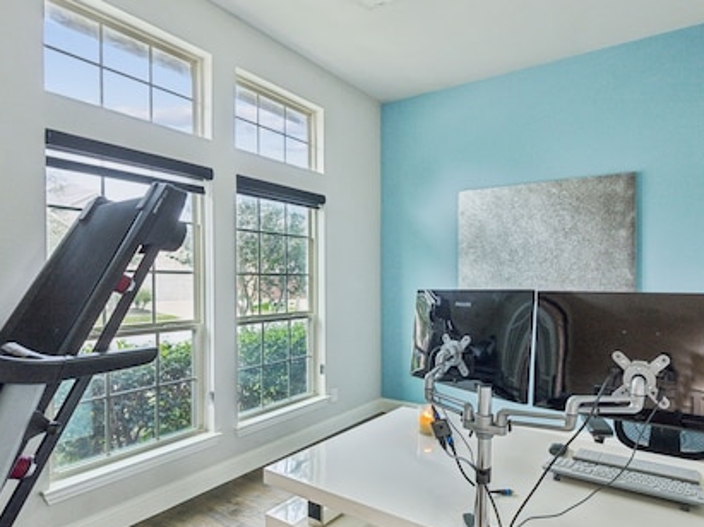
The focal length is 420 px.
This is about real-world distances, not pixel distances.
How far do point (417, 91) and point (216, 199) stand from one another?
2.17m

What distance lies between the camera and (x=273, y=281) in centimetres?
335

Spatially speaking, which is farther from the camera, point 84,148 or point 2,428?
point 84,148

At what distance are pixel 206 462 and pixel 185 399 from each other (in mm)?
420

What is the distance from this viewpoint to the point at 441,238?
151 inches

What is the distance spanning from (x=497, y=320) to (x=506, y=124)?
275 centimetres

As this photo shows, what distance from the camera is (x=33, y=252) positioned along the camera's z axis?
7.26 ft

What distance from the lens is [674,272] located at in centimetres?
262

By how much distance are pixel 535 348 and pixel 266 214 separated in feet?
8.20

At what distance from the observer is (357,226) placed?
4015mm

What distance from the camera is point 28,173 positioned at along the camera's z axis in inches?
87.0

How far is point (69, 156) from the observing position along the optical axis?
2.36 metres

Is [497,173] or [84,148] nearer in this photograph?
[84,148]

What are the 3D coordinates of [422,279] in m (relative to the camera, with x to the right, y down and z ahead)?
(0.70, 0.16, 3.93)

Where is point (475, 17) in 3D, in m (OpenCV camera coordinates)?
(0.85, -1.64, 2.79)

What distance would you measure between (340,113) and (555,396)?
129 inches

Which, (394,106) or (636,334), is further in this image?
(394,106)

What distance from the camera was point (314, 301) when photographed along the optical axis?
3.68 meters

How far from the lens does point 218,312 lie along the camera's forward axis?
2888 mm

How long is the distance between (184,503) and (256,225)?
72.0 inches

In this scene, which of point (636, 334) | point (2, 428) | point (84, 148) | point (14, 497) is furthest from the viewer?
point (84, 148)

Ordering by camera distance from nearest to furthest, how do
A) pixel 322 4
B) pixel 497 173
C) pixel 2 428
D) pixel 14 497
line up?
pixel 2 428 < pixel 14 497 < pixel 322 4 < pixel 497 173

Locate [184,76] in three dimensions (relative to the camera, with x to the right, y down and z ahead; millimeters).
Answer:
(-986, -1150, 2890)
